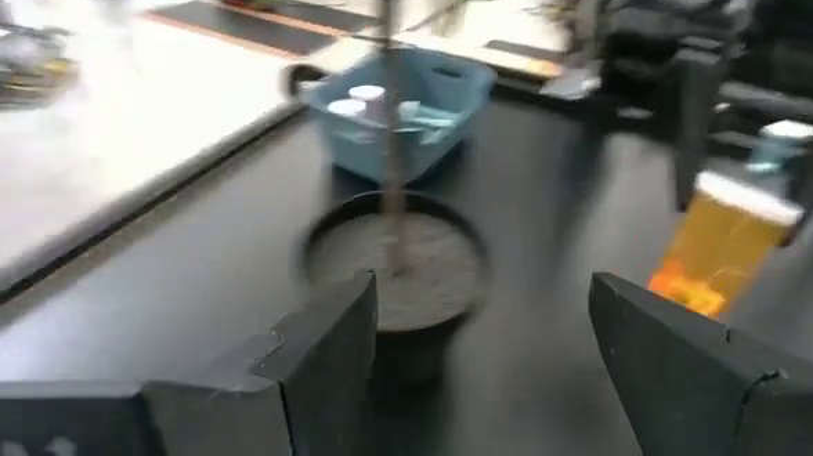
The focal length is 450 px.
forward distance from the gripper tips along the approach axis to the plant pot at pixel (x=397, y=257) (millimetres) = 153
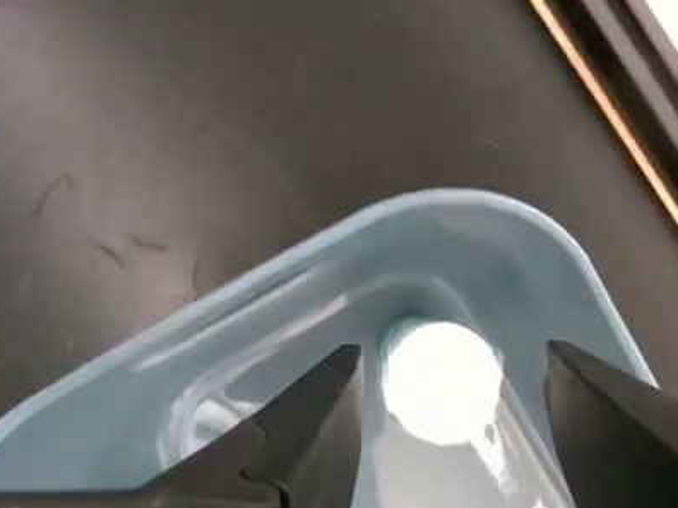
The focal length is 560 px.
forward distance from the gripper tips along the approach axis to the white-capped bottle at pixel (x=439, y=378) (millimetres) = 19
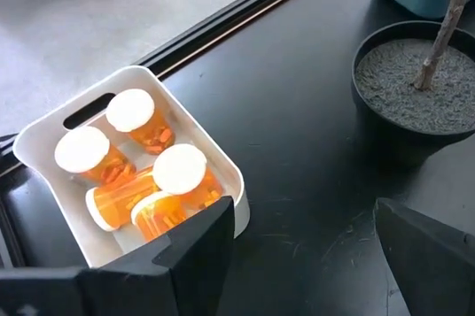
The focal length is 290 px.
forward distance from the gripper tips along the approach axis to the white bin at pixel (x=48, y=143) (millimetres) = 174
